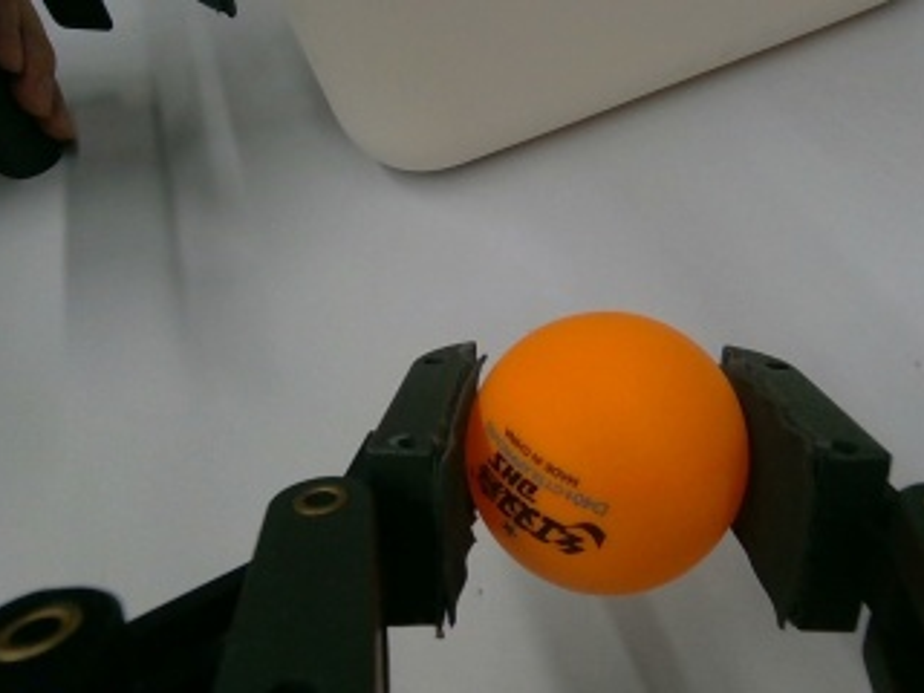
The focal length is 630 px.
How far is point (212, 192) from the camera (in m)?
0.238
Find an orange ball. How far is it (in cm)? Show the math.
Position in the image: (607, 443)
Endpoints: (606, 313), (606, 593)
Span in pixels = 593 − 313 = 280 px
Physical span ≈ 3.7 cm
Distance = focal length × physical span / span in pixels = 630 × 3.7 / 280 = 8.3 cm
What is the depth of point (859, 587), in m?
0.073
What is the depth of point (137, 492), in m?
0.172
